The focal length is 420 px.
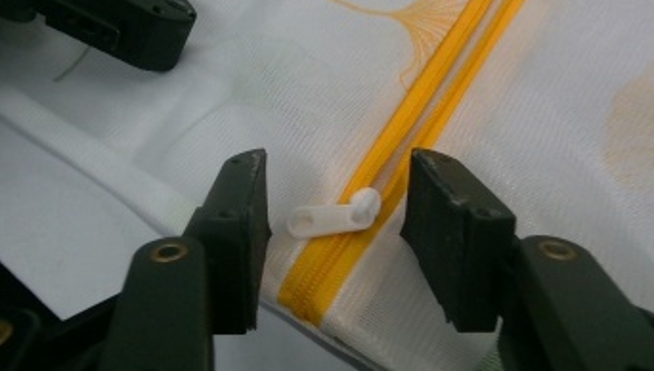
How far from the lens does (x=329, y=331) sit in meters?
0.10

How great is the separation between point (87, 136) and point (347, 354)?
107 millimetres

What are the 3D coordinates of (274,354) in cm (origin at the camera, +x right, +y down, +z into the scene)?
(-1.3, 4.2, 10.5)

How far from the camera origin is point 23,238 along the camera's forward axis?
4.92 inches

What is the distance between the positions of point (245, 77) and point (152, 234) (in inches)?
2.27

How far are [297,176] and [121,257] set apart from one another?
0.184 feet

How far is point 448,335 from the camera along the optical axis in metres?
0.09

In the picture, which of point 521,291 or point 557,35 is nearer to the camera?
point 521,291

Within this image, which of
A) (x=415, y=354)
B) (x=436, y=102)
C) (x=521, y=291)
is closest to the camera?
(x=521, y=291)

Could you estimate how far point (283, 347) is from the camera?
10.5 cm

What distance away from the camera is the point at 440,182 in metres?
0.08

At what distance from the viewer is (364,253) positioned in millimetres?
105

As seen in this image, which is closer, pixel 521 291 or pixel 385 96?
pixel 521 291

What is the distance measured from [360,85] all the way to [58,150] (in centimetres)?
10.2

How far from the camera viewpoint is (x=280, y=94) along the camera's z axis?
0.432 ft

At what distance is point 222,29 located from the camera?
145 mm

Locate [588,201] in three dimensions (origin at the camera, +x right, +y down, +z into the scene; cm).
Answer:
(6.7, 0.4, 10.8)

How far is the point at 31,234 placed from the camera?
125 mm

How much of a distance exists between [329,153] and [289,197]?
17mm

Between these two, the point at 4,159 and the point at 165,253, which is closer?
the point at 165,253

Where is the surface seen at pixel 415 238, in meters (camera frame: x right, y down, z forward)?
(0.019, 0.011, 0.090)

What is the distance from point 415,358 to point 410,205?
32 mm

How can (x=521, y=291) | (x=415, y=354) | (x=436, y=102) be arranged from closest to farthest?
1. (x=521, y=291)
2. (x=415, y=354)
3. (x=436, y=102)
